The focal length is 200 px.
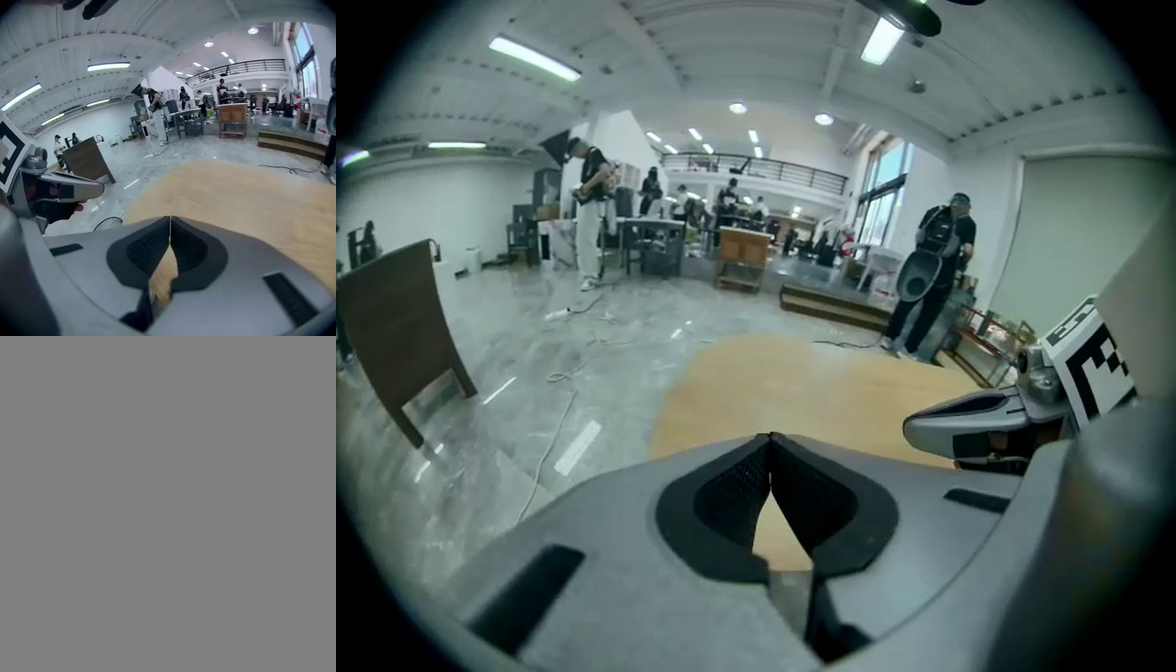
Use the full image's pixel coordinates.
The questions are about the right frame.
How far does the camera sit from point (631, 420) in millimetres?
682

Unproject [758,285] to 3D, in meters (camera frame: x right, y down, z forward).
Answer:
(-0.068, -0.682, 2.576)

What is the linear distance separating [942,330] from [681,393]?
7.719ft

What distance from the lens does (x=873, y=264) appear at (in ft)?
9.177

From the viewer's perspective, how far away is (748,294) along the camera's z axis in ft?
8.197

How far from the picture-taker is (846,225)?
4942mm

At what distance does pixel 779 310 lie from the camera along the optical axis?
7.181 feet

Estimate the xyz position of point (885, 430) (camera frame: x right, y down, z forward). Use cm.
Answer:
(21.8, 17.1, 30.9)

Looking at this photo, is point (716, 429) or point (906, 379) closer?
point (716, 429)

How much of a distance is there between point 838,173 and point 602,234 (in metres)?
5.716

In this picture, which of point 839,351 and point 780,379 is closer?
point 780,379

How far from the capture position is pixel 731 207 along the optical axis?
369.2cm

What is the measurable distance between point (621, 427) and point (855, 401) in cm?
81.8

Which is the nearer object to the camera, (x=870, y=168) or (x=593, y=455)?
(x=593, y=455)

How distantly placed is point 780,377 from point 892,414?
0.240m

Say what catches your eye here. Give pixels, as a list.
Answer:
- dark chair (402,329)

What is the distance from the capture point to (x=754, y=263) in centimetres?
230.1

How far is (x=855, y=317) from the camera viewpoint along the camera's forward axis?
2.232 m
